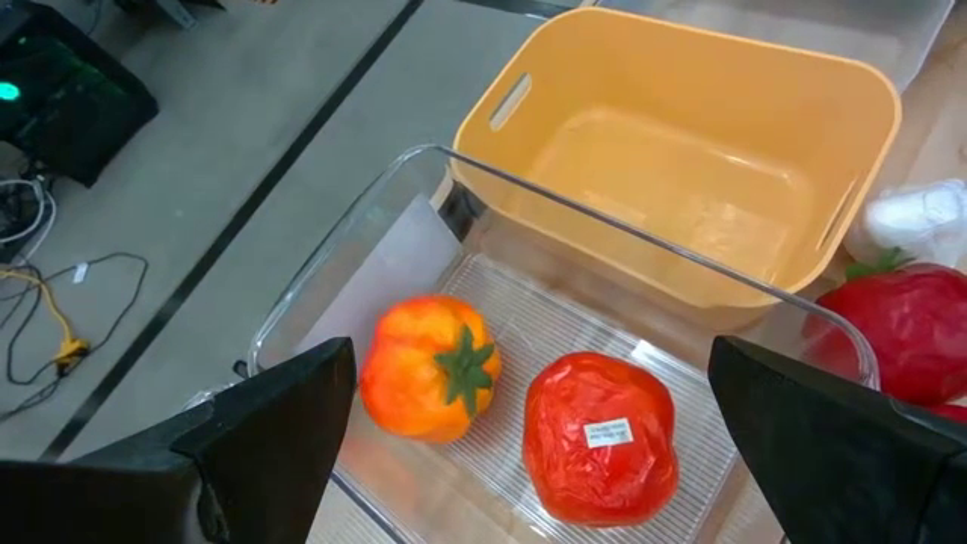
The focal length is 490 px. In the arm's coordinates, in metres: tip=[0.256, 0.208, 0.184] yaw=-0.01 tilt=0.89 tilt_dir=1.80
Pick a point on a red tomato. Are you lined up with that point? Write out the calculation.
Red tomato: at (600, 435)
Going straight down, the gripper lands at: (591, 452)
Error right in the image ~ 0.005 m
Error up in the image ~ 0.007 m
Image right, in the arm's axes = (cos(yaw), sin(yaw)) = (cos(-0.01), sin(-0.01)) = (1.000, -0.010)
Image up, in the arm's axes = (-sin(yaw), cos(yaw)) = (0.010, 1.000)
Move = error right * image right + error up * image up = 0.005 * (1.000, -0.010) + 0.007 * (0.010, 1.000) = (0.005, 0.007) m
Goal = tip + move = (0.256, 0.208) + (0.005, 0.007) = (0.261, 0.215) m
Distance to move = sqrt(0.005**2 + 0.007**2) = 0.009 m
Lined up (within 0.02 m)? 0.009 < 0.02, so yes
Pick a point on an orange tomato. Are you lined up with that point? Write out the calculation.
Orange tomato: at (431, 364)
Going straight down, the gripper lands at: (591, 452)
Error right in the image ~ -0.074 m
Error up in the image ~ 0.045 m
Image right, in the arm's axes = (cos(yaw), sin(yaw)) = (cos(-0.01), sin(-0.01)) = (1.000, -0.010)
Image up, in the arm's axes = (-sin(yaw), cos(yaw)) = (0.010, 1.000)
Move = error right * image right + error up * image up = -0.074 * (1.000, -0.010) + 0.045 * (0.010, 1.000) = (-0.074, 0.046) m
Goal = tip + move = (0.256, 0.208) + (-0.074, 0.046) = (0.182, 0.254) m
Distance to move = sqrt((-0.074)**2 + 0.046**2) = 0.087 m
Lined up (within 0.02 m)? 0.087 >= 0.02, so no
